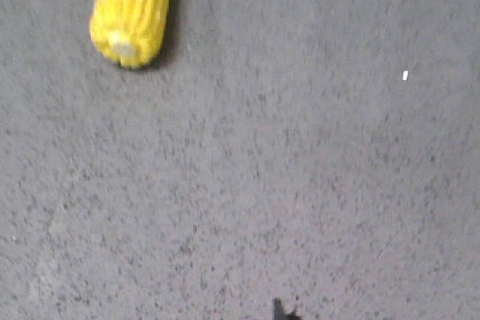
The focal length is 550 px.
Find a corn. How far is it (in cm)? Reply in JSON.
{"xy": [127, 25], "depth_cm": 38.4}
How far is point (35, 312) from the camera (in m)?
0.30
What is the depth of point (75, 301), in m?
0.30
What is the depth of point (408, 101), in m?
0.39
